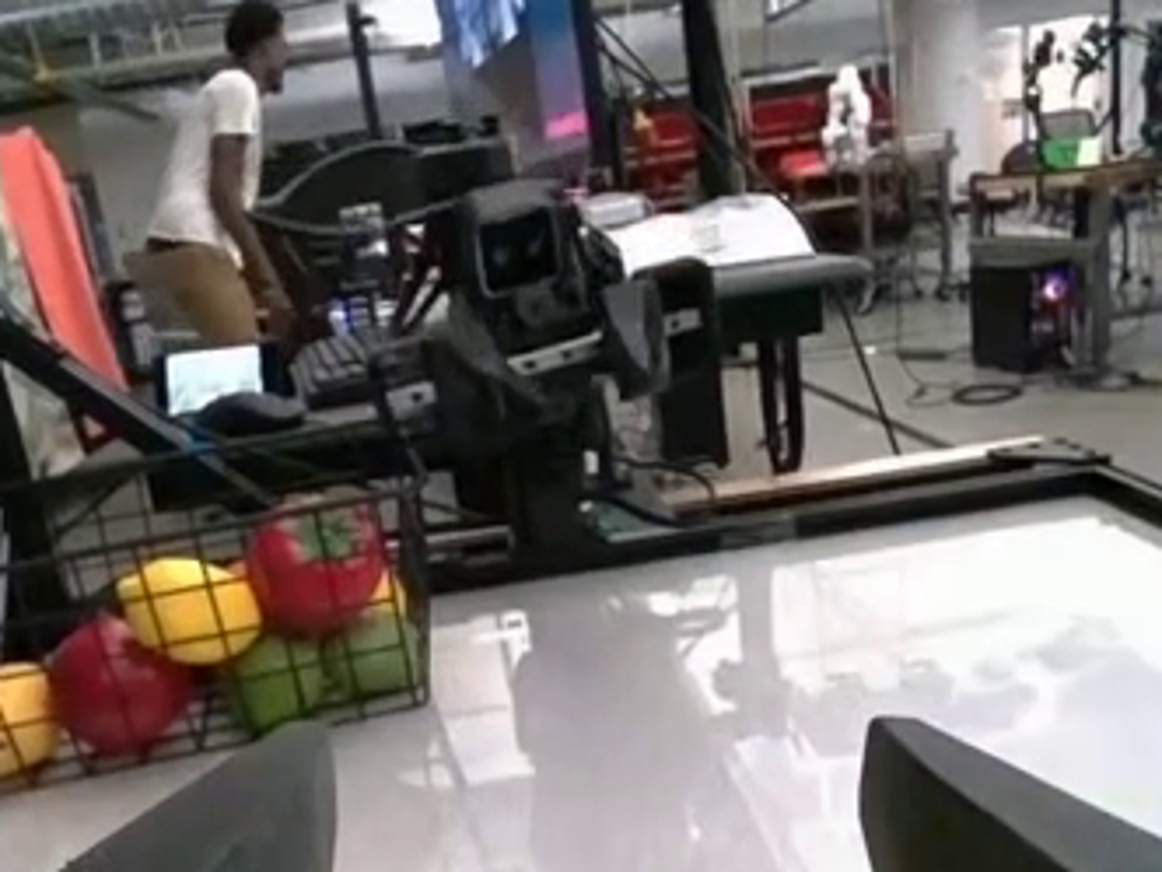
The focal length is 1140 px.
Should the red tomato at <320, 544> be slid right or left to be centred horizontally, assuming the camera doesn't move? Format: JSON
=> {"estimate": "right"}
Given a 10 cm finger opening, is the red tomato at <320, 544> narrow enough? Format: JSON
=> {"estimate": true}
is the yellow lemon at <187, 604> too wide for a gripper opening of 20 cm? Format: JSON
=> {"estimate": false}
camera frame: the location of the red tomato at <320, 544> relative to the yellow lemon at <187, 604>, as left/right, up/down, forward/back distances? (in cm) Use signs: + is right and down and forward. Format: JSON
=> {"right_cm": 6.9, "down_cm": -3.1, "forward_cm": 0.4}
